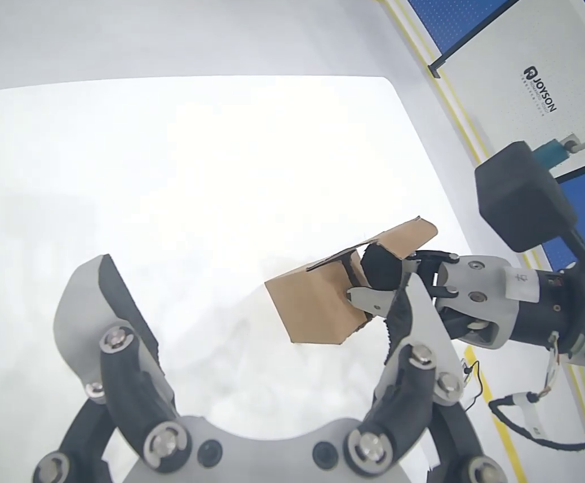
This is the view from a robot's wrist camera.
The distance separating the desk @ x=149, y=159 and the carton @ x=313, y=311 is roughly 234mm.
The photo places the desk @ x=149, y=159 at a depth of 278mm.
The depth gap between the spot at x=69, y=73 and the farther spot at x=468, y=141 is 1842mm.
